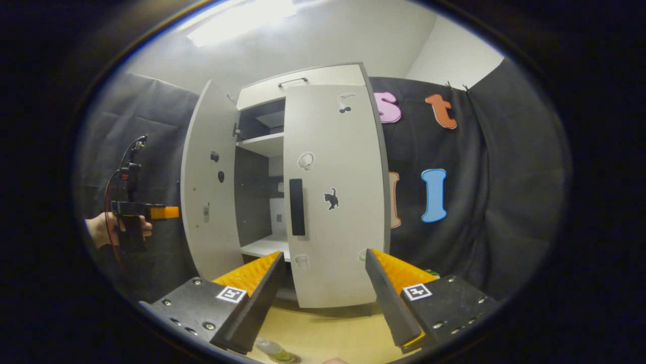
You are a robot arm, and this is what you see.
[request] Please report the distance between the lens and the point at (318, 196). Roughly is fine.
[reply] 41 cm
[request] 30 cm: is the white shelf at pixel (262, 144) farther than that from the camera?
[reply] yes
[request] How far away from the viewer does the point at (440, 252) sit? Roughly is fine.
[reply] 73 cm
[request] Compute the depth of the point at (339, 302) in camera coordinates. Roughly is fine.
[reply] 39 cm
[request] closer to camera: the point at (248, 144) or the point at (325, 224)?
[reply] the point at (325, 224)
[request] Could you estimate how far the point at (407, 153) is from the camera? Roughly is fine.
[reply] 75 cm
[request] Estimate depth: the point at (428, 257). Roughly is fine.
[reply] 75 cm
